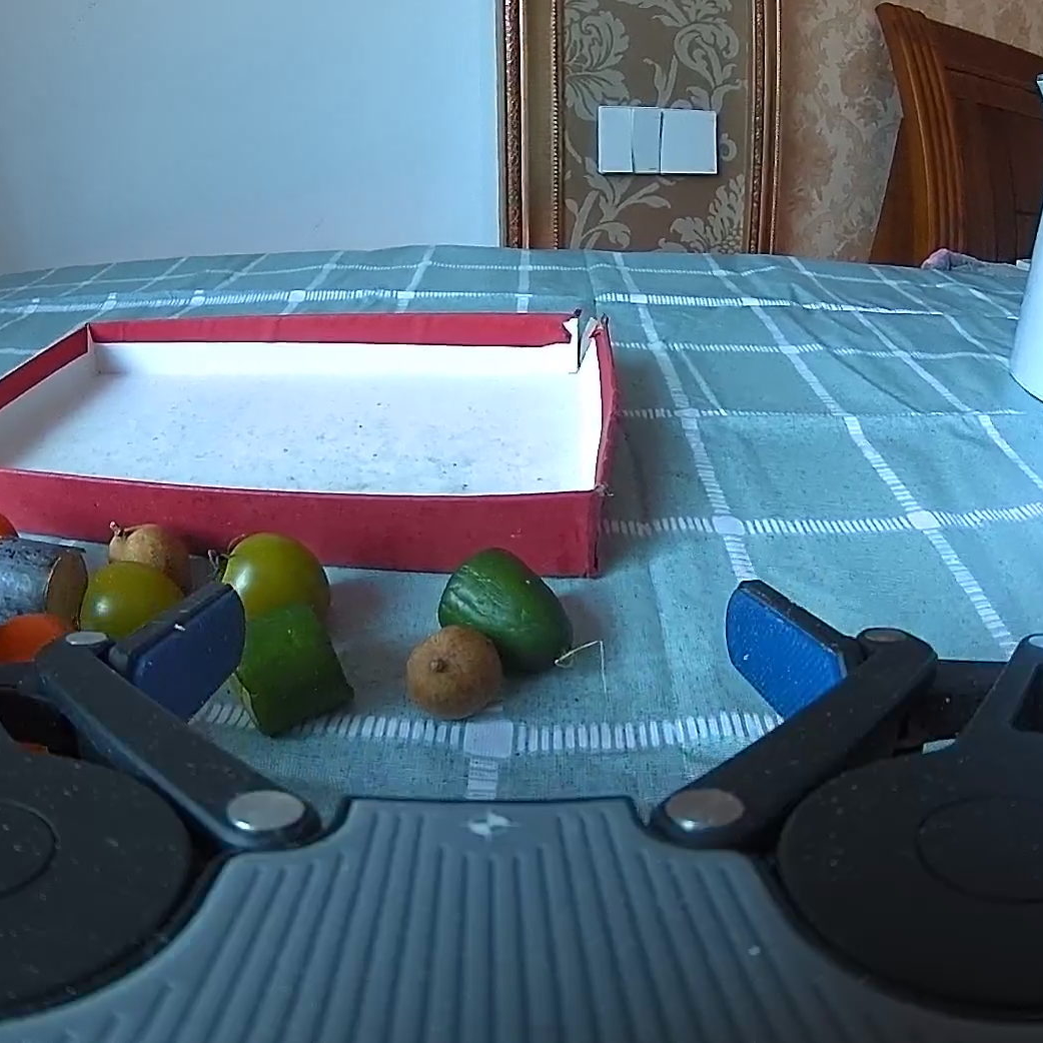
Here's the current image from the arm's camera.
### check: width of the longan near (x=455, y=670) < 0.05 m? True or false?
True

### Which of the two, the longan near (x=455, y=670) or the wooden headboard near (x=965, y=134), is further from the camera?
The wooden headboard is further away.

